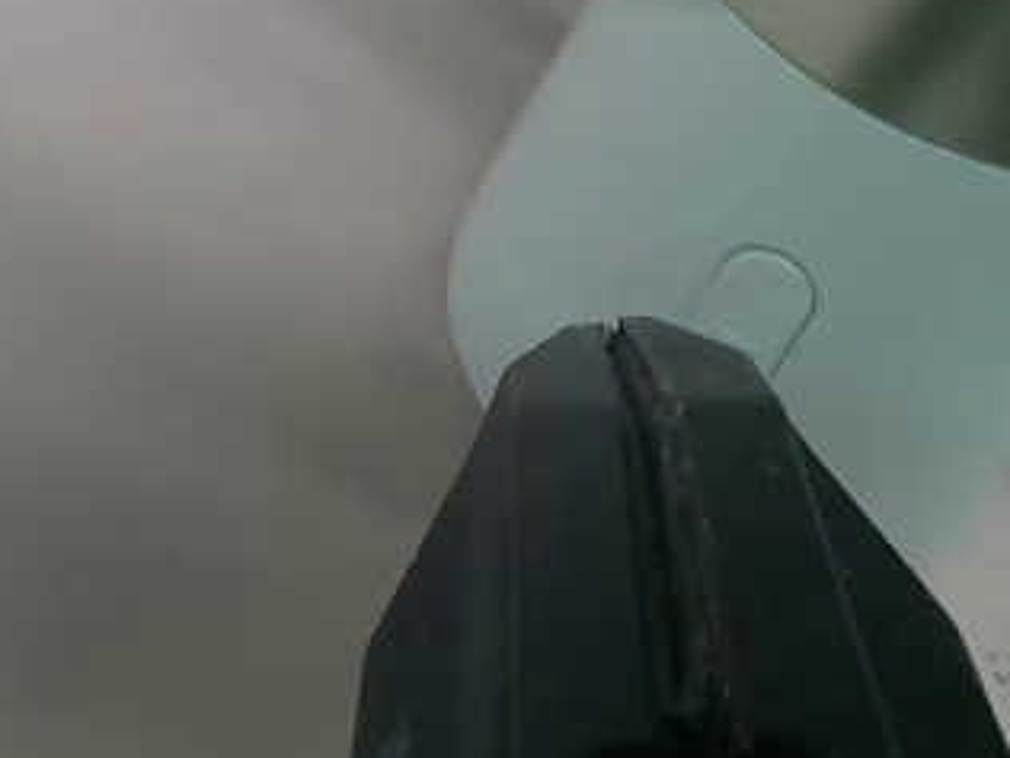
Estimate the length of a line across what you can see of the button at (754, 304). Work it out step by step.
Real span ~ 1.1 cm
Edges: (714, 278), (800, 333)
Span in pixels = sqrt((800 - 714)**2 + (333 - 278)**2) = 102 px
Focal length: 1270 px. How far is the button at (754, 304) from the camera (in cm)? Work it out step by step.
Distance = focal length * real span / span in pixels = 1270 * 1.1 / 102 = 13.7 cm
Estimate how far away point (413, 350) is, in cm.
16.0
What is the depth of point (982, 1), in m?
0.117
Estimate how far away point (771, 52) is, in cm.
12.7
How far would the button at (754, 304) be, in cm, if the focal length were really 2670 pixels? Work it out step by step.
Distance = focal length * real span / span in pixels = 2670 * 1.1 / 102 = 28.8 cm
